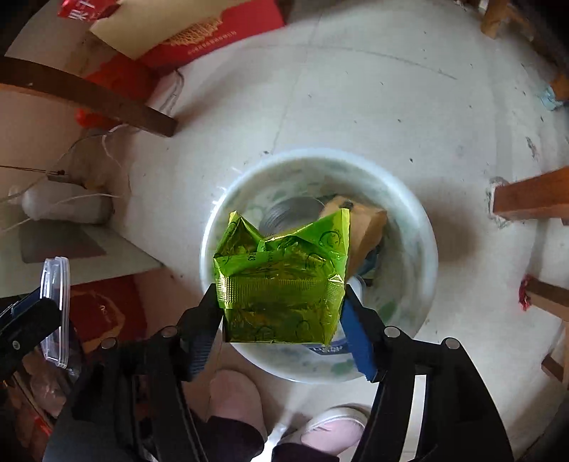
Compute the depth of the surface at column 170, row 128 in camera coordinates. (in centimetres) 38.6
farther from camera: the surface at column 444, row 270 or the surface at column 95, row 187? surface at column 95, row 187
Distance from camera: which is greater, the surface at column 407, row 300 or the surface at column 358, row 401? surface at column 358, row 401
Is the surface at column 293, row 319 more in the foreground than the surface at column 371, row 63? Reply YES or NO. YES
The surface at column 407, row 300 from the surface at column 95, row 187, distance in centimetres? 73.7
